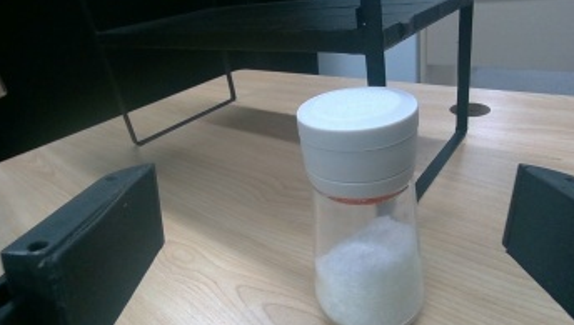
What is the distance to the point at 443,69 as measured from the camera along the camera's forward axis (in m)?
1.536

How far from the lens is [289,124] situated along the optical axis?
52.2 cm

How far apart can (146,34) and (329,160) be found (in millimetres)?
329

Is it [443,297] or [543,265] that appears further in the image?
[443,297]

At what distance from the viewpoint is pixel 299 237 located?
1.005 feet

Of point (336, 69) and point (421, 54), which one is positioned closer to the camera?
point (421, 54)

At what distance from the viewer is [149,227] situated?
0.295ft

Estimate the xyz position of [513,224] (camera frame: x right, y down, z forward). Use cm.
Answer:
(5.7, 1.6, 8.9)

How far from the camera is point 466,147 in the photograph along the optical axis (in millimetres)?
389

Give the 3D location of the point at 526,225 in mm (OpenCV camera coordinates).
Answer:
(57, 15, 85)

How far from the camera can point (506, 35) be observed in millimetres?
1327

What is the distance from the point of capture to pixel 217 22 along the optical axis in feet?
1.237

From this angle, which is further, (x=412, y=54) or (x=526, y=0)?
(x=412, y=54)

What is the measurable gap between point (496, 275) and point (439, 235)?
5.0 centimetres

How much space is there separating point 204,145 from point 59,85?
999 mm

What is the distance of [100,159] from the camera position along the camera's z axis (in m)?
0.514

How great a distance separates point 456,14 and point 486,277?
144.3cm

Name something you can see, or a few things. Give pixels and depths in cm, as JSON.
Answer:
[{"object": "white-capped shaker", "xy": [361, 219], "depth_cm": 17.7}]
